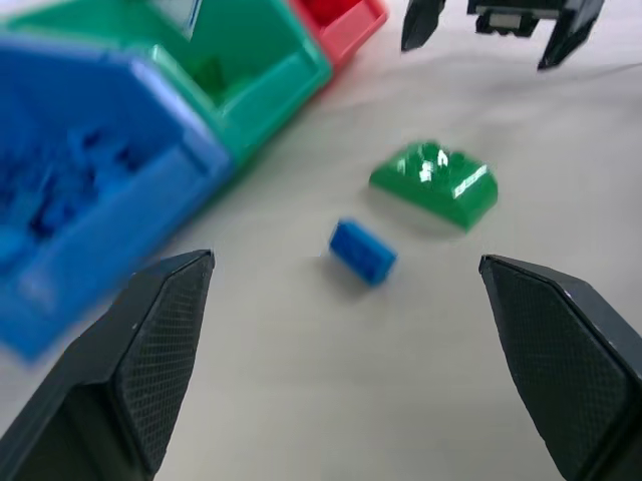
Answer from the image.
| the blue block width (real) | 1.8 centimetres |
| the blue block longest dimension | 3.2 centimetres |
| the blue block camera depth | 17.4 centimetres |
